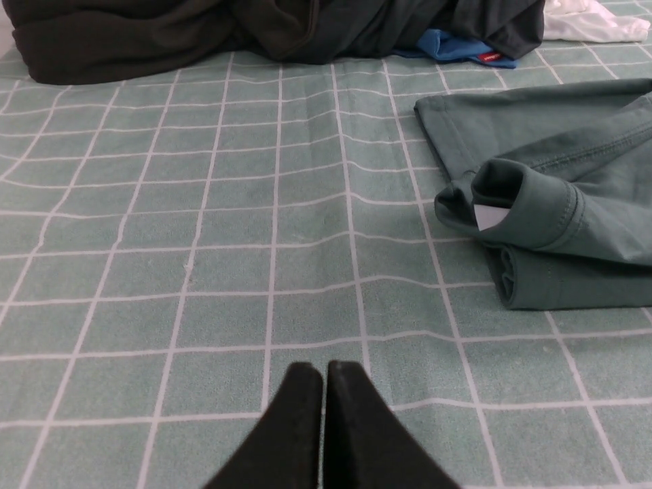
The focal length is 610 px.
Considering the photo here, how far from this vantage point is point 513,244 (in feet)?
0.958

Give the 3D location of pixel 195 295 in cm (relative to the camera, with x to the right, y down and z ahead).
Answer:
(-7.0, 2.7, 32.5)

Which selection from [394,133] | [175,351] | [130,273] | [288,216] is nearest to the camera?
[175,351]

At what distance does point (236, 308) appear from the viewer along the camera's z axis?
1.040ft

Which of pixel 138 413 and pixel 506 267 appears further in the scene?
pixel 506 267

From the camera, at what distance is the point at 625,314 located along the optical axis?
306 millimetres

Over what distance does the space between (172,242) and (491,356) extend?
0.192m

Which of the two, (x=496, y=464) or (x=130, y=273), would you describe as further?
(x=130, y=273)

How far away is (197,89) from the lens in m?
0.531

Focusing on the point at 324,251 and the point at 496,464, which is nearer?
the point at 496,464

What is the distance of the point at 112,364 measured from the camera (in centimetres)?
28.9

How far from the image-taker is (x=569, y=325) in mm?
301

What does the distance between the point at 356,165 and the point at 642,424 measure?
0.234 meters

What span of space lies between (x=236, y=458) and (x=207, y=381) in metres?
0.207

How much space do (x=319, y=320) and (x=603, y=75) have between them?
1.212 ft

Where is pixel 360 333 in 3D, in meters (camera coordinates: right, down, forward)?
(0.017, 0.043, 0.299)

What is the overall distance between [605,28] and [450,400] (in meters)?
0.480

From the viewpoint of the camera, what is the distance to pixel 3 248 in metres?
0.362

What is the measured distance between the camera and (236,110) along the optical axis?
499mm

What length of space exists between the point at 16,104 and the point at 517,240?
1.430 ft

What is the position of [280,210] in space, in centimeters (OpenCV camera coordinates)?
(-2.9, -2.2, 38.6)

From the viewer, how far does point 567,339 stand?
0.965 ft

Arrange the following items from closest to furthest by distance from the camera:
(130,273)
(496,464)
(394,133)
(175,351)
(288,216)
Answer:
(496,464)
(175,351)
(130,273)
(288,216)
(394,133)
